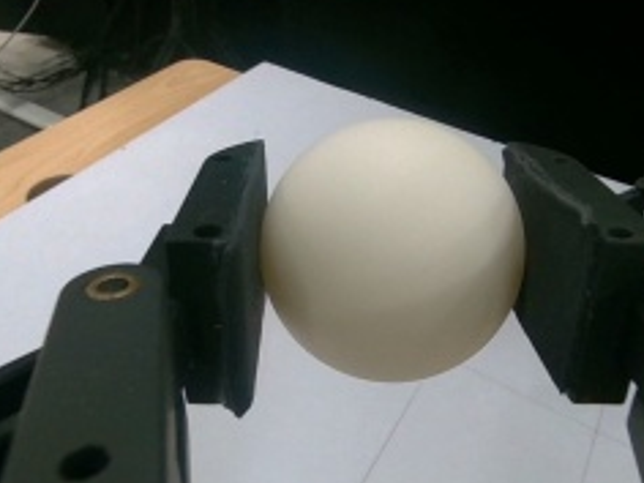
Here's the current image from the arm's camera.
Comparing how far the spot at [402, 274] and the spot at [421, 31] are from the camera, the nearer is the spot at [402, 274].
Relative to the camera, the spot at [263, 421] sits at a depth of 0.302 m.
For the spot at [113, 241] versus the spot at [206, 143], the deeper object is the spot at [206, 143].
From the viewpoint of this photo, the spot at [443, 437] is 0.300 m away.
